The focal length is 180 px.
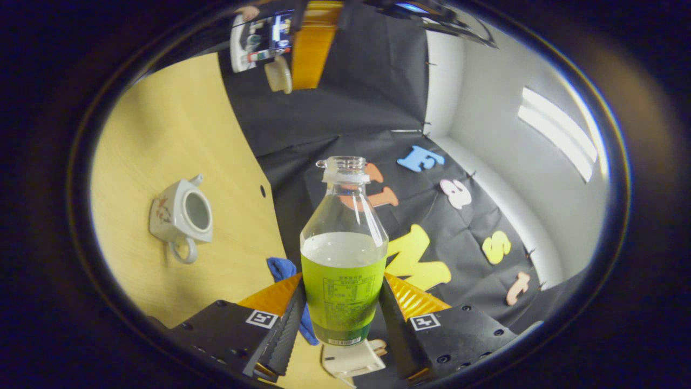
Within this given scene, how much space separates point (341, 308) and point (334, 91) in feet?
4.044

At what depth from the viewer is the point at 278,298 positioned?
9.0 cm

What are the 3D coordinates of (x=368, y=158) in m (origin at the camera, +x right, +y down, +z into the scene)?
(0.142, -0.310, 1.141)

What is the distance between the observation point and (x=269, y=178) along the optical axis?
0.962 meters

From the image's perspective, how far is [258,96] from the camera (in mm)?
748

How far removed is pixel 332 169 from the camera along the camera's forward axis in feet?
0.370

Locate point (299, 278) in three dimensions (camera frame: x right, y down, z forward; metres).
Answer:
(-0.039, 0.073, 0.123)

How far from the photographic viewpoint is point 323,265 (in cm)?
9.8

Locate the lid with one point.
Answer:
(278, 75)

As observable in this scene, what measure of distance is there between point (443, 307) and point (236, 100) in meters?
1.177

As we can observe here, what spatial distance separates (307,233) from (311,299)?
0.198 ft

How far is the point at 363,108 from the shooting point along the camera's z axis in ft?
3.724

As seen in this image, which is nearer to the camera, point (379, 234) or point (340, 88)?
point (379, 234)

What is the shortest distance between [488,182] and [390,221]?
1.694 metres

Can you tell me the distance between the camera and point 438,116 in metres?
1.933

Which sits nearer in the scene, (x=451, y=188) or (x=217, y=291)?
(x=217, y=291)

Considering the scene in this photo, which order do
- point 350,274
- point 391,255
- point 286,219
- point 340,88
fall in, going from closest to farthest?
1. point 350,274
2. point 391,255
3. point 286,219
4. point 340,88

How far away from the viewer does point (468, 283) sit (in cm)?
57.5
